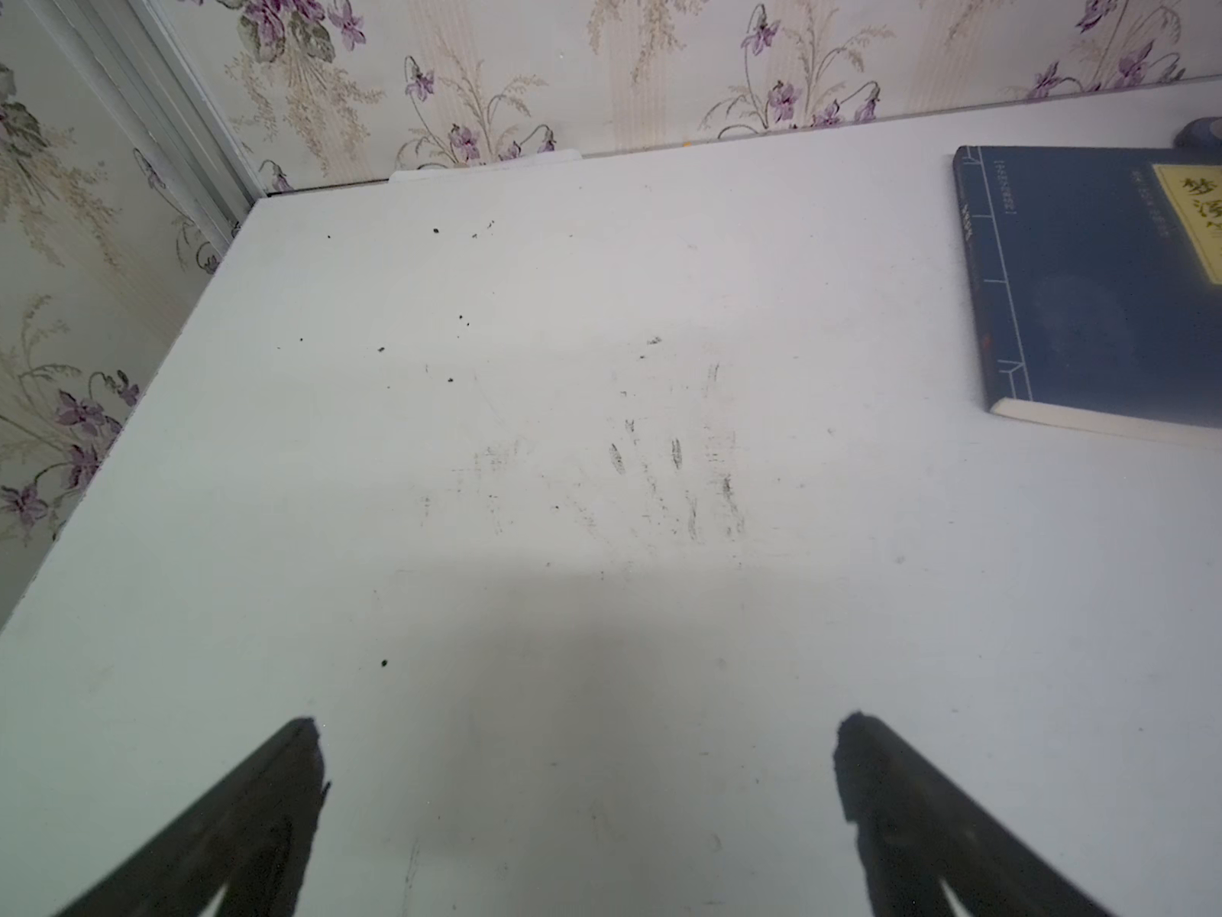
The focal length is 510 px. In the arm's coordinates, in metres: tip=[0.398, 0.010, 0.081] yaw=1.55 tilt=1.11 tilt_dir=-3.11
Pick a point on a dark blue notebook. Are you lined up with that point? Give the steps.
Dark blue notebook: pixel (1150, 291)
Going straight down, the gripper lands at: (623, 787)
Gap right in the picture ~ 0.234 m
Gap up in the picture ~ 0.166 m
Picture right, in the arm's axes = (cos(yaw), sin(yaw)) = (cos(1.55), sin(1.55)) = (0.021, 1.000)
Picture up, in the arm's axes = (-sin(yaw), cos(yaw)) = (-1.000, 0.021)
Move = gap right * picture right + gap up * picture up = 0.234 * (0.021, 1.000) + 0.166 * (-1.000, 0.021) = (-0.161, 0.237) m
Target = tip + move = (0.398, 0.010) + (-0.161, 0.237) = (0.237, 0.247) m
Length of the move = sqrt((-0.161)**2 + 0.237**2) = 0.287 m
Lined up (within 0.02 m)? 0.287 >= 0.02, so no
